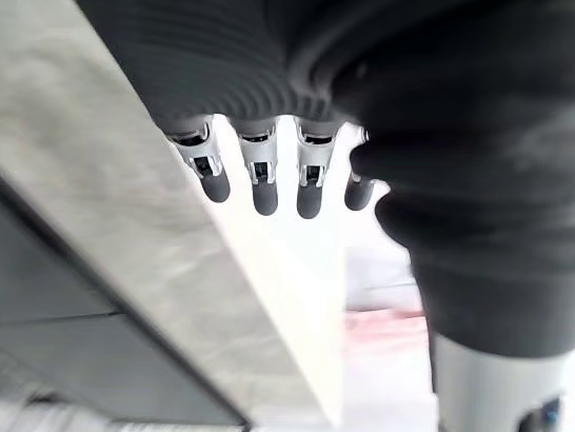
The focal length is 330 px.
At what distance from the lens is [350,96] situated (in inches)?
2.49

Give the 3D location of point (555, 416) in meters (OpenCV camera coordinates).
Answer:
(0.080, 0.060, 0.092)

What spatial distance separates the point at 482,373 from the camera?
87mm

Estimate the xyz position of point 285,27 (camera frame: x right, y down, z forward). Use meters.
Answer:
(0.000, -0.030, 0.057)

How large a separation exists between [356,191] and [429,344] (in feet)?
0.25

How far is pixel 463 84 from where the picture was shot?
5.3 cm

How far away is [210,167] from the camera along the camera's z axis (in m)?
0.17

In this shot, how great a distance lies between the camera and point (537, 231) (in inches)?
2.12

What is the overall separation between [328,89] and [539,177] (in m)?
0.04

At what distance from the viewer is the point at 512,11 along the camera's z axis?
0.166 ft

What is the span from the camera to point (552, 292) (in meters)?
0.06

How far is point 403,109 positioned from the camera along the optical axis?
5.8 centimetres

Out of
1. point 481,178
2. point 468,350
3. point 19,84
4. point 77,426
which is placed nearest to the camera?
point 481,178

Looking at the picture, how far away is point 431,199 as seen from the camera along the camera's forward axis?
2.35 inches

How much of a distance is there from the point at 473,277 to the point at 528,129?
28 mm

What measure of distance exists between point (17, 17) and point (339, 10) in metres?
0.22

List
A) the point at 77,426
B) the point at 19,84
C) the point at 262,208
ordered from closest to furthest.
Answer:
1. the point at 262,208
2. the point at 19,84
3. the point at 77,426

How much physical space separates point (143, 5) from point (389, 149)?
0.06 m

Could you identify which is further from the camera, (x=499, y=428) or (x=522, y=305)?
(x=499, y=428)

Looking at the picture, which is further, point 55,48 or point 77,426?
point 77,426

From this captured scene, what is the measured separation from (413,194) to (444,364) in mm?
60

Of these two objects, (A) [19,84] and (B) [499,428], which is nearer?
(B) [499,428]

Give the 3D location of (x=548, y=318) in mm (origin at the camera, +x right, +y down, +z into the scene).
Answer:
(51, 20, 62)
